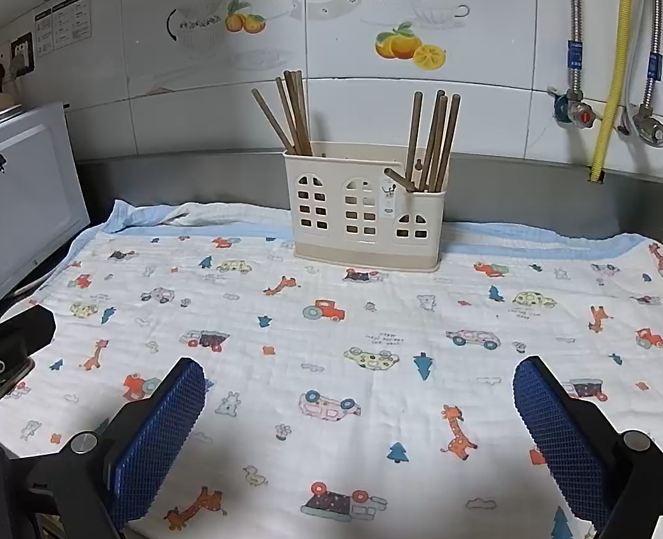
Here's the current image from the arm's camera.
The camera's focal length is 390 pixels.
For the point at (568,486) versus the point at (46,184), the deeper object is the point at (46,184).
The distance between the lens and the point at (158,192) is 63.7 cm.
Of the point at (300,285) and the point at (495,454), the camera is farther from the point at (300,285).
